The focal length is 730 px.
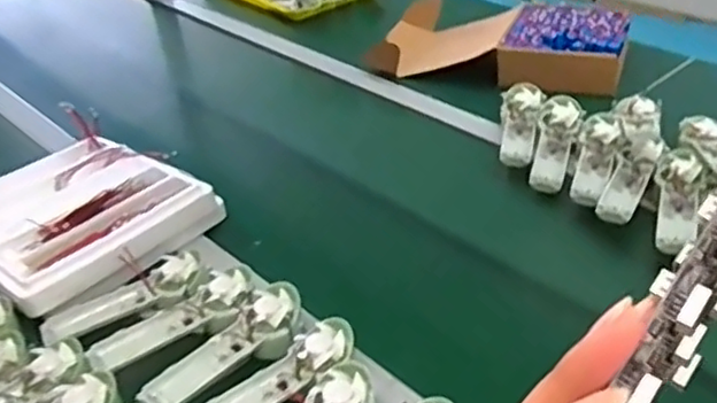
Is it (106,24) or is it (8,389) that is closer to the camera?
(8,389)

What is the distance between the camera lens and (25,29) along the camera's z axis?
2.276 metres

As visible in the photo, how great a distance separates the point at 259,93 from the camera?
181.6 cm

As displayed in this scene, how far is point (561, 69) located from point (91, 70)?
143.4 centimetres

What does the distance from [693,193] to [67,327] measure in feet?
2.360

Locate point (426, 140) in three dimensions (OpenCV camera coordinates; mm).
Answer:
(164, -143, 1695)

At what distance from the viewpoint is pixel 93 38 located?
2068mm

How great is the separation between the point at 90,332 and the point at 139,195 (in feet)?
0.639

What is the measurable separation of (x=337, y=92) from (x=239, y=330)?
102.9cm

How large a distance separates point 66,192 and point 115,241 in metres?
0.158

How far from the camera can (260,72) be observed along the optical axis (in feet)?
5.858

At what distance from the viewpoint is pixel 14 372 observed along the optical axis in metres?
0.752

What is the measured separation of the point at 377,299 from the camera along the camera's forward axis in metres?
1.172

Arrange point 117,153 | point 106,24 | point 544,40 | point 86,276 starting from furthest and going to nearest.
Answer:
1. point 106,24
2. point 544,40
3. point 117,153
4. point 86,276

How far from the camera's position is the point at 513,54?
1132mm

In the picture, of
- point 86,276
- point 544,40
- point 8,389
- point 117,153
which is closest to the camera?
point 8,389

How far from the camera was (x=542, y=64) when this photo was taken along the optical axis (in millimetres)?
1112

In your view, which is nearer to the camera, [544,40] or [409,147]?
[544,40]

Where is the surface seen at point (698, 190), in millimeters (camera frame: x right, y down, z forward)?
(405, -14, 825)

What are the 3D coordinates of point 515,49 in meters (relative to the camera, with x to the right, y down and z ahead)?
(0.249, -0.239, 1.126)

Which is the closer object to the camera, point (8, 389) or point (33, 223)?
point (8, 389)

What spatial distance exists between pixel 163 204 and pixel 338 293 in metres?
0.418

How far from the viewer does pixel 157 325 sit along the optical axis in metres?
0.787
